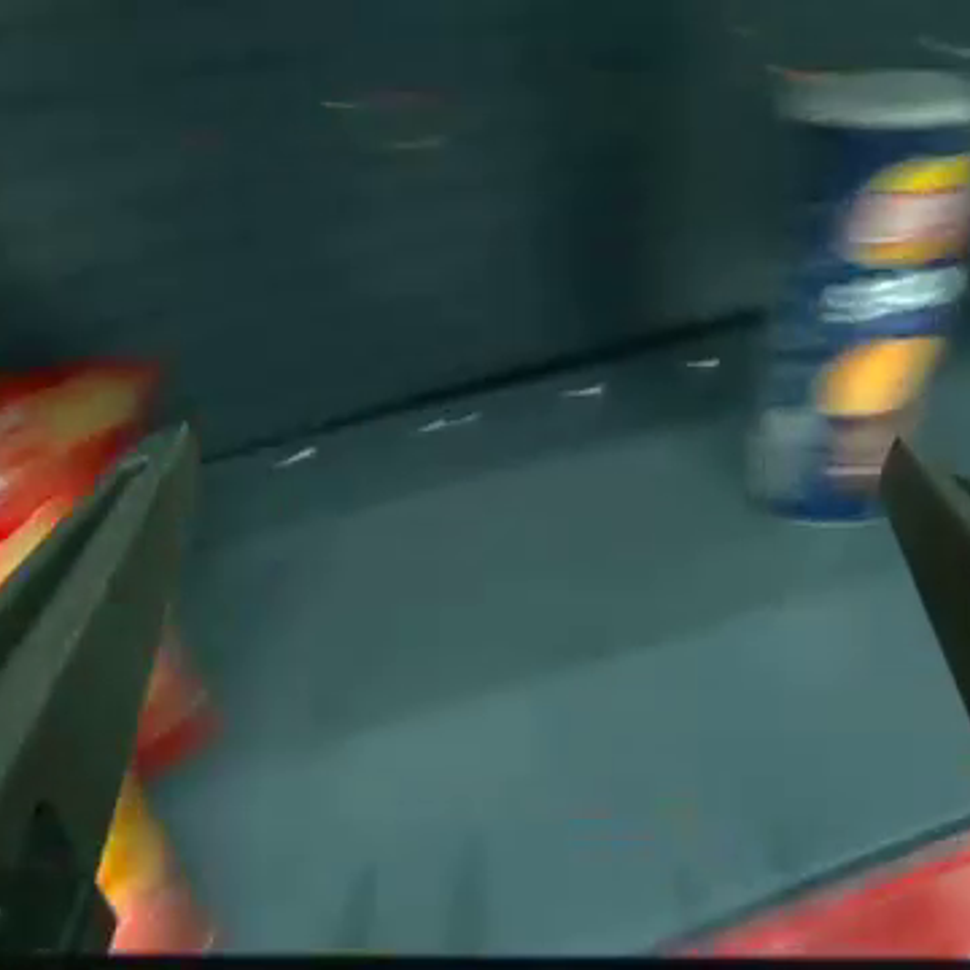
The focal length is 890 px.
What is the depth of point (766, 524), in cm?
45.4
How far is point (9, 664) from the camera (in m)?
0.084
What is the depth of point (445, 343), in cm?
47.7
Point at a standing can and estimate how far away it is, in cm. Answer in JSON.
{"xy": [874, 297], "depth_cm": 37.9}
